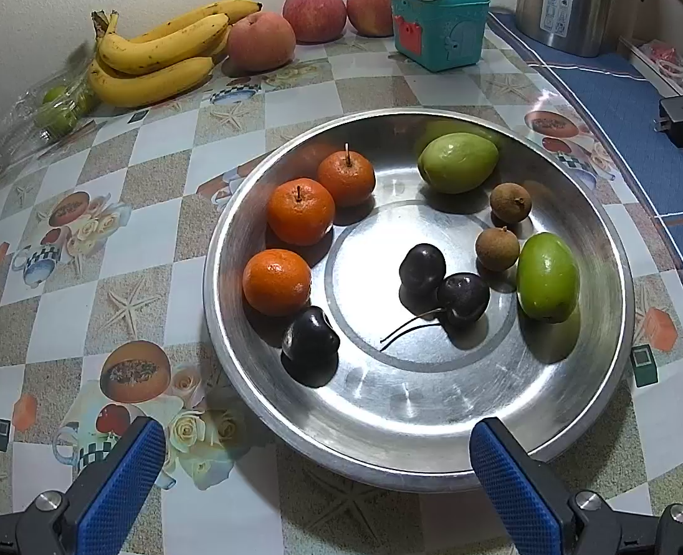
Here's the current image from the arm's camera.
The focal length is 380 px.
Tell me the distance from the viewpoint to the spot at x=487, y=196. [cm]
approximately 24.5 centimetres
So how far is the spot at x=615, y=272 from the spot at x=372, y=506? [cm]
approximately 17.8 centimetres
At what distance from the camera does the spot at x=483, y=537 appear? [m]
approximately 0.141 metres
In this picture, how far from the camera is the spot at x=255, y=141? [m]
approximately 0.298 metres
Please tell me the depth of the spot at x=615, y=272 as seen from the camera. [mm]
approximately 174 millimetres
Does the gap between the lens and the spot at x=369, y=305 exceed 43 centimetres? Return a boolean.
false
